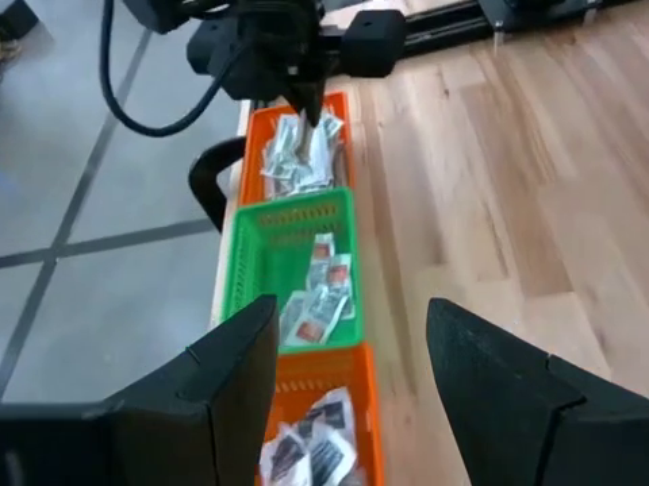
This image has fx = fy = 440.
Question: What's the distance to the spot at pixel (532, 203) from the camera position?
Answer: 0.40 m

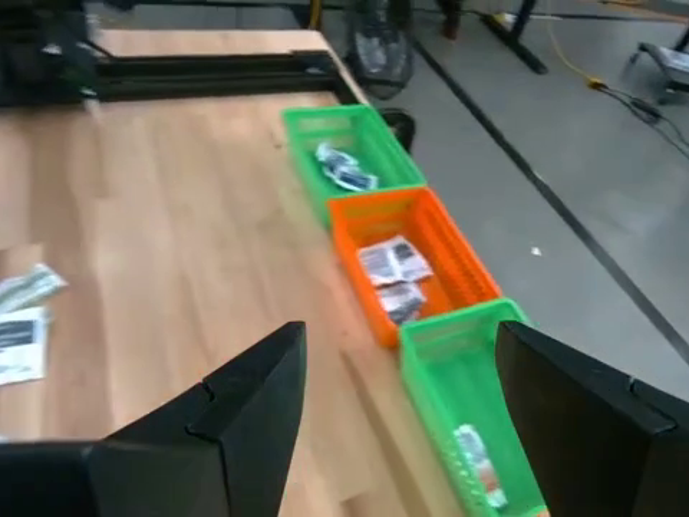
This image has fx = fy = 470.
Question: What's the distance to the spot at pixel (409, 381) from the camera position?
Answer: 0.37 m

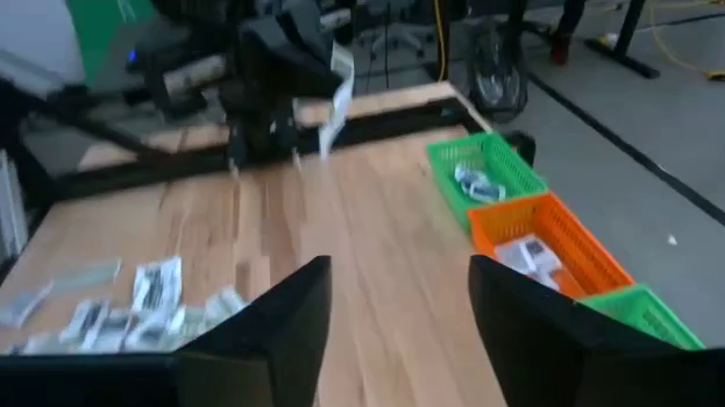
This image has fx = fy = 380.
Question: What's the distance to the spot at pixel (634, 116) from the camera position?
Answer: 2.19 m

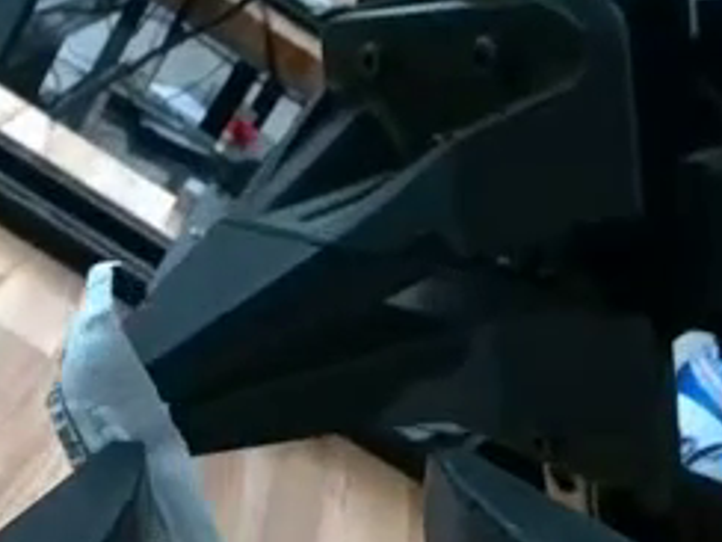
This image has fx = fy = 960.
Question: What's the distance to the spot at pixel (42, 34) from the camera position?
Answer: 1.77 m

